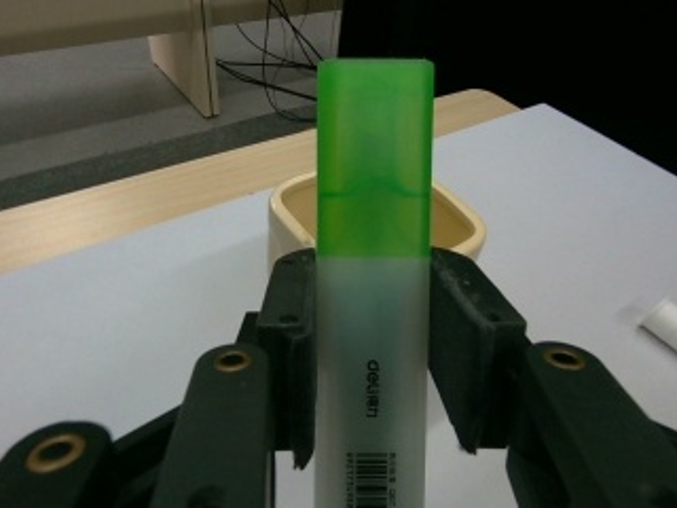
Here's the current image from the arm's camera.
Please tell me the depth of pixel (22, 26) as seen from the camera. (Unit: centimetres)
124.7 cm.
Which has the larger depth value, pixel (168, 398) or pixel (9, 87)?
Pixel (9, 87).
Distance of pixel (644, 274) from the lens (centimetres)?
36.9 cm.
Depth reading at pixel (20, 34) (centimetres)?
125.7 cm.
